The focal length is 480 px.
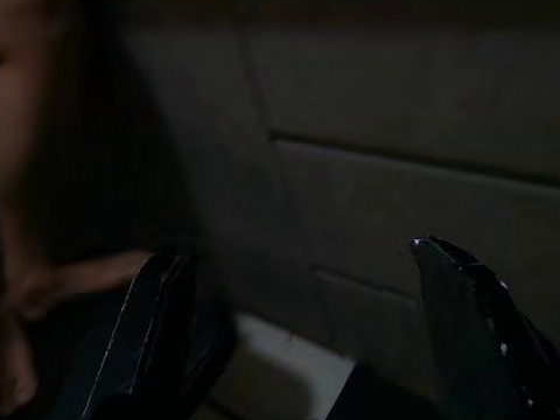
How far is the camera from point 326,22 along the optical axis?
420mm

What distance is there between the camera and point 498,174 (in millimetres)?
428

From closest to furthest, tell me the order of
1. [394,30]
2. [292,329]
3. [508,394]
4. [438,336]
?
1. [508,394]
2. [438,336]
3. [394,30]
4. [292,329]

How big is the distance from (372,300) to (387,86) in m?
0.37

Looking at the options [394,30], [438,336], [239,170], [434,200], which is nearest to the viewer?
[438,336]

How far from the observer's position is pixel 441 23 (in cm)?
36.2

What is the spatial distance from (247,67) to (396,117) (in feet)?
0.57

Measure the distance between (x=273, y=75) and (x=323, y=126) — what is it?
3.03 inches

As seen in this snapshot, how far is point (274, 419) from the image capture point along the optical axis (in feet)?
2.95

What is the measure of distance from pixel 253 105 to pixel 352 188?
0.496 ft

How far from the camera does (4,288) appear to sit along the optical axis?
70.2 centimetres

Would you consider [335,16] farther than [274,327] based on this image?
No

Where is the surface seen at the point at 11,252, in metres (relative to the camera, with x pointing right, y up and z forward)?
(-0.375, -0.059, 0.658)

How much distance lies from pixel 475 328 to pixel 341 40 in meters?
0.39

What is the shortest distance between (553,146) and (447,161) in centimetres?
9.3

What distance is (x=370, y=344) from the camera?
815mm

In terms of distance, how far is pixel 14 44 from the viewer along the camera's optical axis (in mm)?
527

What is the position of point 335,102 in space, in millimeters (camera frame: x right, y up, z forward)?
(56, 110, 479)

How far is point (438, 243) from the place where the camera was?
98 millimetres

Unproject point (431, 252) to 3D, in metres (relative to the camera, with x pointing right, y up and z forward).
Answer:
(0.031, -0.009, 0.099)

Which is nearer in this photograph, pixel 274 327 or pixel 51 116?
pixel 51 116

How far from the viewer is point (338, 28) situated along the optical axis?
1.371ft
